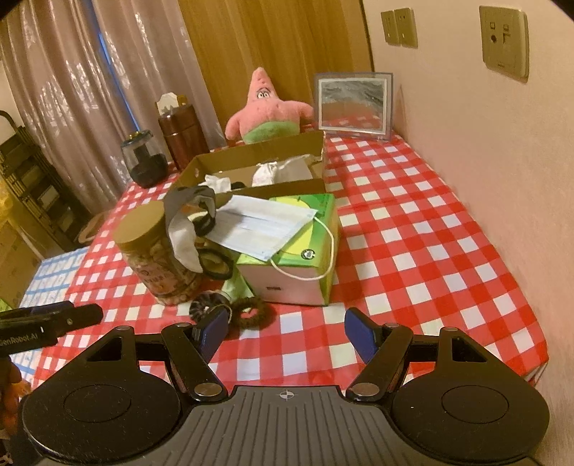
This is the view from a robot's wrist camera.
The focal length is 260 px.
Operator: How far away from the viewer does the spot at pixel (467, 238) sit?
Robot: Roughly 335 millimetres.
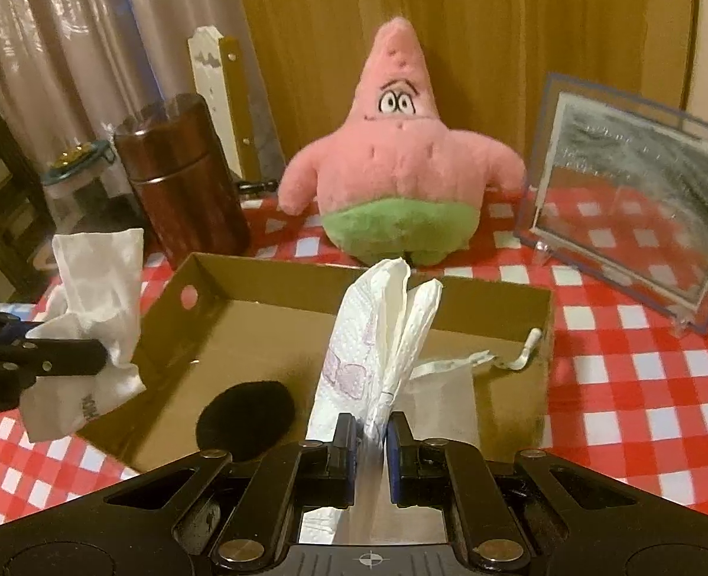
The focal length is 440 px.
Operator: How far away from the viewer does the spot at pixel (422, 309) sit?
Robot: Roughly 144 millimetres.
